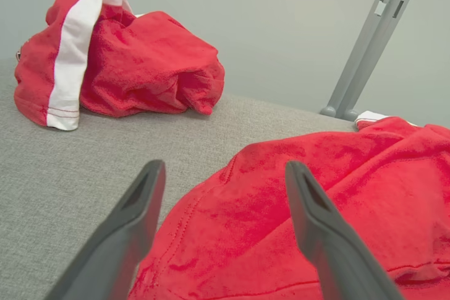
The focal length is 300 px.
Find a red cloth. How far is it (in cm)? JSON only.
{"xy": [120, 63], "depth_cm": 27.2}
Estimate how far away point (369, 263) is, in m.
0.071
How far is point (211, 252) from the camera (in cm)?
18.9
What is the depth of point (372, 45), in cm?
66.7
